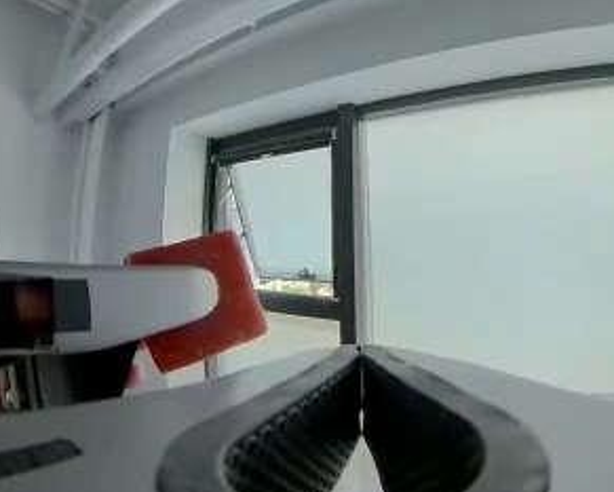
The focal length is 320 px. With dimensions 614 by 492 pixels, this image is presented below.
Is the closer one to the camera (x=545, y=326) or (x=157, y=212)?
(x=545, y=326)

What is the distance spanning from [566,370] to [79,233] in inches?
97.27

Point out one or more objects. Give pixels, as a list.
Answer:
- meat (237, 290)

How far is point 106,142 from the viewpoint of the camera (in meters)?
1.817

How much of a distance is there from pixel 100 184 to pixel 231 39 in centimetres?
128.3

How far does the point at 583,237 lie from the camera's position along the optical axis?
0.844m

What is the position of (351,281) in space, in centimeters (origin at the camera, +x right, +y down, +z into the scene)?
(17.1, 14.3, 125.7)

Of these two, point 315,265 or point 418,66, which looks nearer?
point 418,66

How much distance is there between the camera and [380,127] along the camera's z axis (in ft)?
4.065

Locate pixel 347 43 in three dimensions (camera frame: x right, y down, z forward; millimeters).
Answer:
(123, -703, 961)

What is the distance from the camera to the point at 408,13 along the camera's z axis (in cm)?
82.7

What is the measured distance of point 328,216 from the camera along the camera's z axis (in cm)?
150.8

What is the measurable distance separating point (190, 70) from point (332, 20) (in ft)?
2.520

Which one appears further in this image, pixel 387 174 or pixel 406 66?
pixel 387 174

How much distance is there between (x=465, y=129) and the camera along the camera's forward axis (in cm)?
104.5

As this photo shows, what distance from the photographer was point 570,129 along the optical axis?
0.829m

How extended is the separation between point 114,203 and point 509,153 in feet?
7.038

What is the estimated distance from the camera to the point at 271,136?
4.945ft
